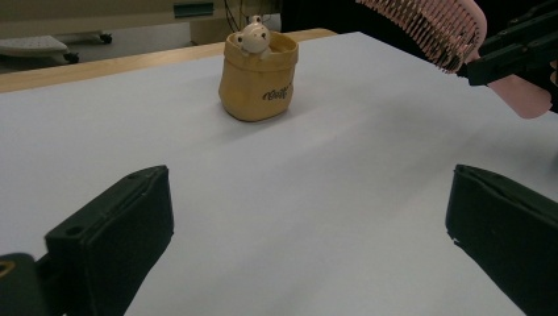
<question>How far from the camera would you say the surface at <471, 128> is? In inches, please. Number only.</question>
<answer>14.8</answer>
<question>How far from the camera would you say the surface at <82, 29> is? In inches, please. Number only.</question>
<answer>46.6</answer>
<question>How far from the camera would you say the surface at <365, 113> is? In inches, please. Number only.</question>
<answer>14.5</answer>
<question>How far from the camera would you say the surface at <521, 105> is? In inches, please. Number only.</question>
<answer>10.5</answer>
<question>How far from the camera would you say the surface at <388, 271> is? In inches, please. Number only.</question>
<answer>7.9</answer>
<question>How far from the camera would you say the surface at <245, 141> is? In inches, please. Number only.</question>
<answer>11.5</answer>
